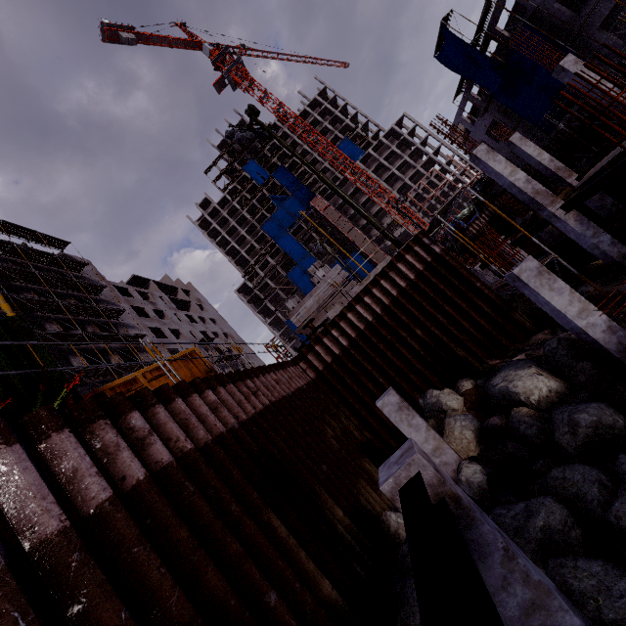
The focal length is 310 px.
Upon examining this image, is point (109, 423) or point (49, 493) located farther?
point (109, 423)

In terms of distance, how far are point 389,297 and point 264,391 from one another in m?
7.25

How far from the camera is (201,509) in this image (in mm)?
3947

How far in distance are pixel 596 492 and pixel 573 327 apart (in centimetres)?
416

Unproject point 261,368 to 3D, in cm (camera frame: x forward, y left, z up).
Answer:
(973, 160, -172)

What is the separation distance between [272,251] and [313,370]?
68290mm

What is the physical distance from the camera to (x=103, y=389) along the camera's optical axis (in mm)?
7277

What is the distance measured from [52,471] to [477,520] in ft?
14.5

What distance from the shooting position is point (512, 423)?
8562 mm

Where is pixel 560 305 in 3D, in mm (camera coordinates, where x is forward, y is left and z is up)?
(7871, -6235, 184)

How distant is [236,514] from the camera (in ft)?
14.2

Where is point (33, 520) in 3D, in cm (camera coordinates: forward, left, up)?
(262, 234, -174)

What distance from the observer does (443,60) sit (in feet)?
114

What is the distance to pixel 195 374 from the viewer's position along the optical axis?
889 centimetres

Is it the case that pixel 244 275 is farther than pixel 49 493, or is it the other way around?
pixel 244 275

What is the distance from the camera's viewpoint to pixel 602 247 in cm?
1223

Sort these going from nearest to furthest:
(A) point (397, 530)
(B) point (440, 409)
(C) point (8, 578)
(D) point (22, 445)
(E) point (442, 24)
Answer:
(C) point (8, 578)
(D) point (22, 445)
(A) point (397, 530)
(B) point (440, 409)
(E) point (442, 24)

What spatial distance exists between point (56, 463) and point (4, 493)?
0.50 m

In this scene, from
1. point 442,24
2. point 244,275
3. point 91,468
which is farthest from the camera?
point 244,275

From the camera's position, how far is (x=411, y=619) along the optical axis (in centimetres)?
500

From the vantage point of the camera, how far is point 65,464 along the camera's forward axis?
10.4ft

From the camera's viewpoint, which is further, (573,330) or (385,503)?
(385,503)

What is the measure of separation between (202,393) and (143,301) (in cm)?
4493
